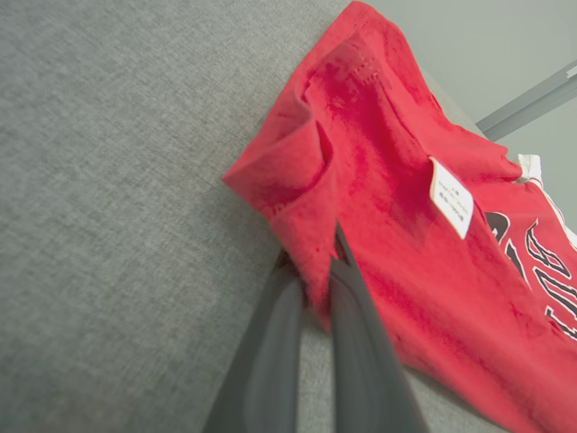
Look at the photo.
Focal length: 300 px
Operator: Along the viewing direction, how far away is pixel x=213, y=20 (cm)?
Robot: 13.6cm
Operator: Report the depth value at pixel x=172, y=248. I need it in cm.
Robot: 9.2cm
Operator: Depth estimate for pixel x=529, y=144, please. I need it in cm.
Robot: 60.8cm
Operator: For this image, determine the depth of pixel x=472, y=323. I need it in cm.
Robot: 12.7cm
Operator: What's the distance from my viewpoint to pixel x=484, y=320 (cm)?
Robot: 13.7cm
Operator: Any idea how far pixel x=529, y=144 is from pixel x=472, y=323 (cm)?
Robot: 69.6cm
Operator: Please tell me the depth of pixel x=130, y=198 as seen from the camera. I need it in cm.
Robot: 9.1cm
